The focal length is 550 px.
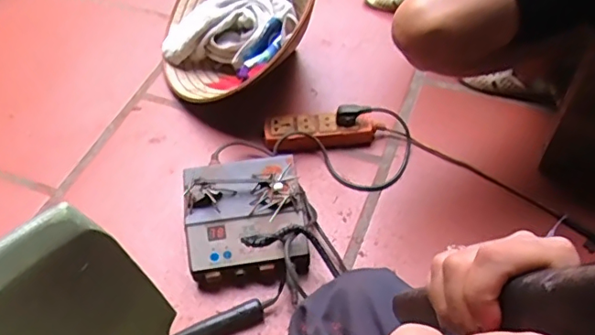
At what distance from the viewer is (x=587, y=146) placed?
81.4 centimetres

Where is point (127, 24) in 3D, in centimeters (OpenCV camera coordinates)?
(-36.3, -30.6, 116.7)

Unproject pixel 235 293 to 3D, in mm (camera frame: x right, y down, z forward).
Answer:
(-90, 184, 797)

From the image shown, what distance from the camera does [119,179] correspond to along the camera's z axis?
932mm

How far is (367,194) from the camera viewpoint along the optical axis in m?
0.892

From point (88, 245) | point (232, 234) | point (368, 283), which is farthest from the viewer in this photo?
point (232, 234)

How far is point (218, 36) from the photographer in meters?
1.018

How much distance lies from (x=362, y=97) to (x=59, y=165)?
1.847ft

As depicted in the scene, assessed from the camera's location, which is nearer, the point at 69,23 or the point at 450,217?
the point at 450,217

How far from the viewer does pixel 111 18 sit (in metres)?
1.184

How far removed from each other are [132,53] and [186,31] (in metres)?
0.146

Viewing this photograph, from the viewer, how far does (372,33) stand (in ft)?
3.543

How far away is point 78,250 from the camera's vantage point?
1.098 ft

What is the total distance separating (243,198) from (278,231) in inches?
3.31

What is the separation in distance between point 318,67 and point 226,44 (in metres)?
0.181

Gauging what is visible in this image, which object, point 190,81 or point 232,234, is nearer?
point 232,234

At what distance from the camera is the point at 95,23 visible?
1.176 meters

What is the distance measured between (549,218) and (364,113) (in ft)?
1.095

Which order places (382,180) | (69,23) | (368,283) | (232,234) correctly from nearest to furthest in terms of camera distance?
(368,283), (232,234), (382,180), (69,23)

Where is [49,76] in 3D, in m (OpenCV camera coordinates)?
(-0.486, -0.179, 1.070)

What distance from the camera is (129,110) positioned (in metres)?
1.010

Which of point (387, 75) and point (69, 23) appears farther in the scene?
point (69, 23)

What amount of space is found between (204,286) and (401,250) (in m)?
0.298
